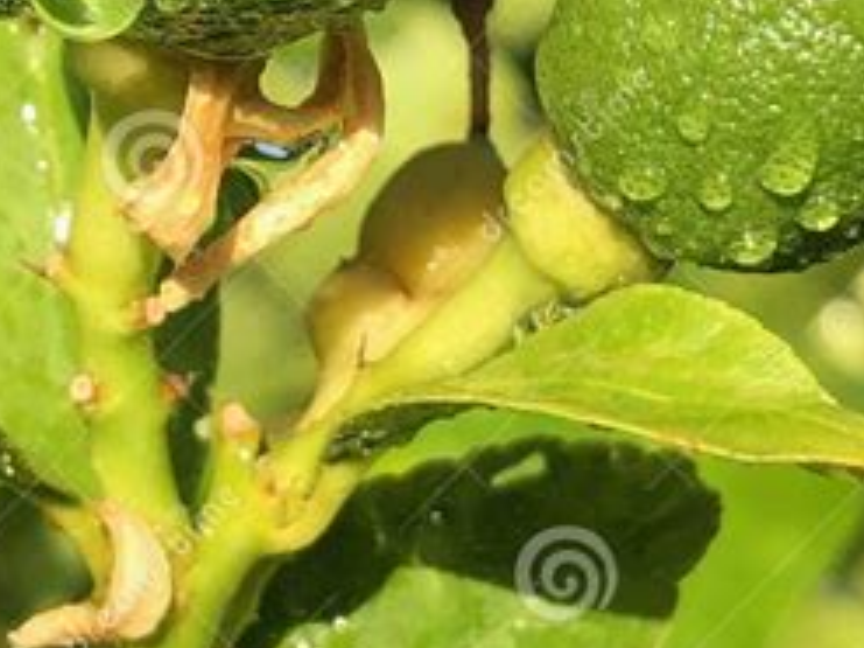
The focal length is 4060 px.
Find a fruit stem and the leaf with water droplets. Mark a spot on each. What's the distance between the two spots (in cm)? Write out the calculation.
Fruit stem: pixel (117, 309), depth ~ 21.0 cm
Leaf with water droplets: pixel (676, 390), depth ~ 19.2 cm
Gap in the image plane ~ 2.8 cm
Depth gap = 21.0 - 19.2 = 1.8 cm
Distance = sqrt(gap in the image plane**2 + depth gap**2) = sqrt(2.8**2 + 1.8**2) = 3.3 cm
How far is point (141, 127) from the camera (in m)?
0.210
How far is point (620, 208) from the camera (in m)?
0.206
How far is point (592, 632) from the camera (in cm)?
23.2
